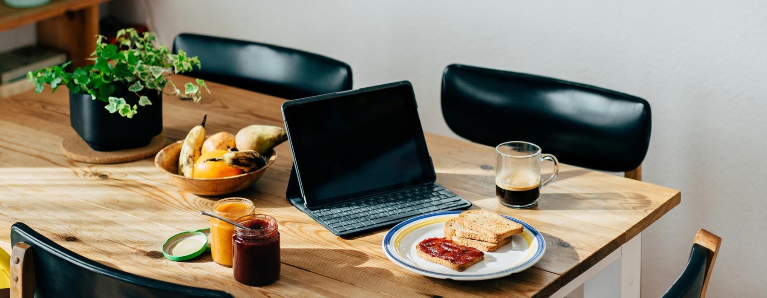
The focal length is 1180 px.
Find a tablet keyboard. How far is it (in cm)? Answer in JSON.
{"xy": [386, 208], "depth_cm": 196.1}
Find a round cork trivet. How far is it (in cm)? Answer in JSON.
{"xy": [103, 157], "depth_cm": 218.0}
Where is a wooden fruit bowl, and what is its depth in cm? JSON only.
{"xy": [206, 184], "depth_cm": 198.6}
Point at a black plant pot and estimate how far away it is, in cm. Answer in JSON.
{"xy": [115, 123], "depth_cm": 217.5}
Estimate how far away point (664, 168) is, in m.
2.769
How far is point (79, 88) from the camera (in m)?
2.140
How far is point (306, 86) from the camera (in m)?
2.653
